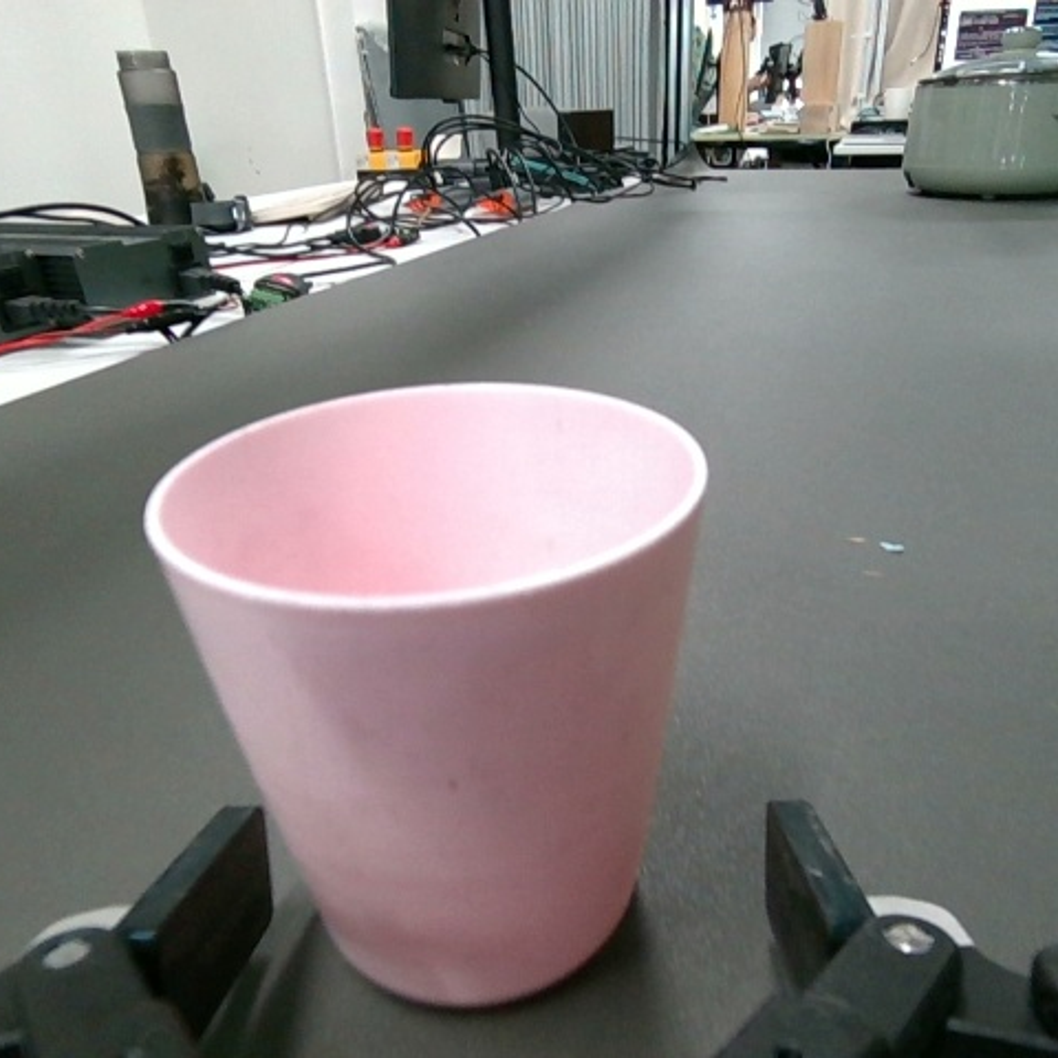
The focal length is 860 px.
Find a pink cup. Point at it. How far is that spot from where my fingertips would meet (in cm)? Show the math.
Where the fingertips would meet: pixel (521, 861), depth ~ 16.4 cm
Pink cup: pixel (444, 739), depth ~ 9.9 cm
Forward = object depth - fingertip depth = 9.9 - 16.4 = -6.5 cm
Right of the fingertips ~ -0.5 cm
Down from the fingertips ~ -3.9 cm
Distance = sqrt(forward**2 + right**2 + down**2) = sqrt((-6.5)**2 + (-0.5)**2 + (-3.9)**2) = 7.6 cm
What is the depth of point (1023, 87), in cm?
101.7
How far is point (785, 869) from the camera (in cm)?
13.8
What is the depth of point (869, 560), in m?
0.259
